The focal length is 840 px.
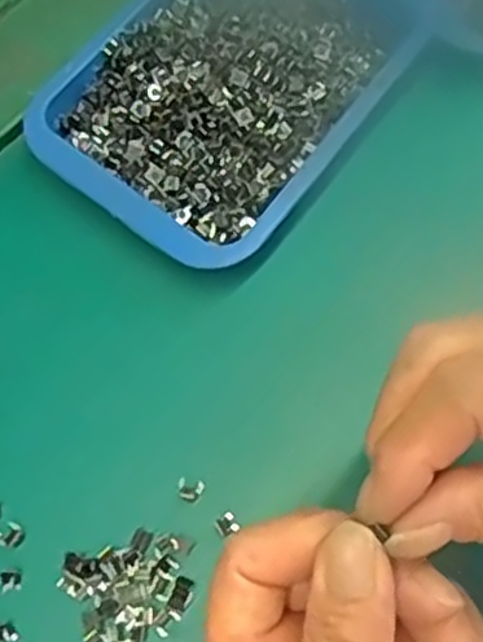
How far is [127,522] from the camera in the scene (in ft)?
1.120

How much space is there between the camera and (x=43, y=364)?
0.359 metres

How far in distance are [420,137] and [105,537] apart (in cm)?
20.3

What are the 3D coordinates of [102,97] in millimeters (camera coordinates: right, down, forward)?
(-58, -94, 354)

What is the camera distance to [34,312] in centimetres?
36.5

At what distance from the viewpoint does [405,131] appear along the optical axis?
341mm

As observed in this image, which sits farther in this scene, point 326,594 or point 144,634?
point 144,634

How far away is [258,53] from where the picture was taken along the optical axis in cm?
34.2

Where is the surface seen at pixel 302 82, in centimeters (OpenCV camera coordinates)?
(2.5, -9.9, 34.2)

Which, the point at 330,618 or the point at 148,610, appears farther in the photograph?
the point at 148,610

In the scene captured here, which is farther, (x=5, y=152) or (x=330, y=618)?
(x=5, y=152)

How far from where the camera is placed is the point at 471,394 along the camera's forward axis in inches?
7.79

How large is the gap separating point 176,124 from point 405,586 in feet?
0.664

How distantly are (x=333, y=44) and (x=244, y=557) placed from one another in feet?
0.726

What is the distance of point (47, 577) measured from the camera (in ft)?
1.033

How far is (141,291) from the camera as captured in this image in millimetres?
376

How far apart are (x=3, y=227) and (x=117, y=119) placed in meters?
0.071

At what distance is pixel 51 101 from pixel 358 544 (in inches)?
9.11

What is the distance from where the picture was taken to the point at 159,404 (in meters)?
0.365

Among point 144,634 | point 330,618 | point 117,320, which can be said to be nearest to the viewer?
point 330,618

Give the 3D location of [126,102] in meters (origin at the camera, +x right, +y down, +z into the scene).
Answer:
(-0.047, -0.090, 0.347)

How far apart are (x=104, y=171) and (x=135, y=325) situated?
0.233 ft

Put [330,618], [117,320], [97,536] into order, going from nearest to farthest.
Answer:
[330,618], [97,536], [117,320]
